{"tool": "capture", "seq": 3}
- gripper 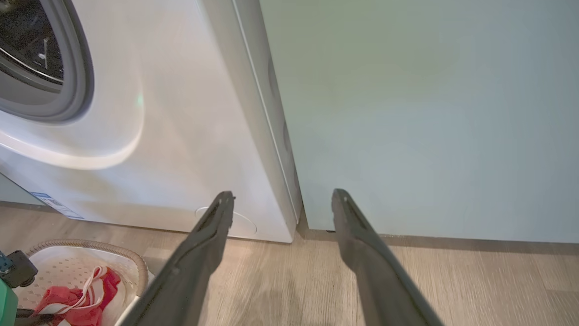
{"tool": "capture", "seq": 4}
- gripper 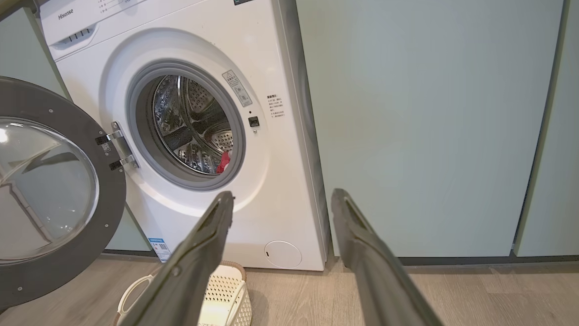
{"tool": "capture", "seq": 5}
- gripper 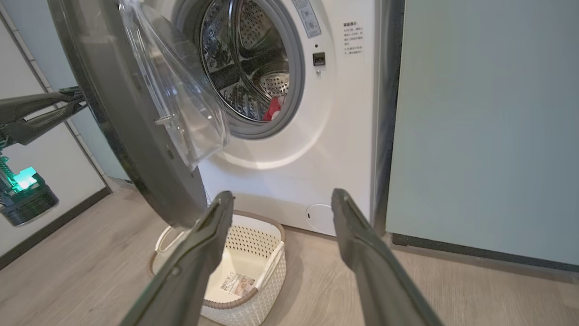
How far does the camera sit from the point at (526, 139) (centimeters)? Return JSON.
{"result_cm": 37.8}
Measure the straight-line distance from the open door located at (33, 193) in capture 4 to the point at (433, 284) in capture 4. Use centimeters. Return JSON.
{"result_cm": 97.5}
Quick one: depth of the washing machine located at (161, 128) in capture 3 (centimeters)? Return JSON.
{"result_cm": 25.6}
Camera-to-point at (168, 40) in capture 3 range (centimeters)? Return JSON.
{"result_cm": 17.7}
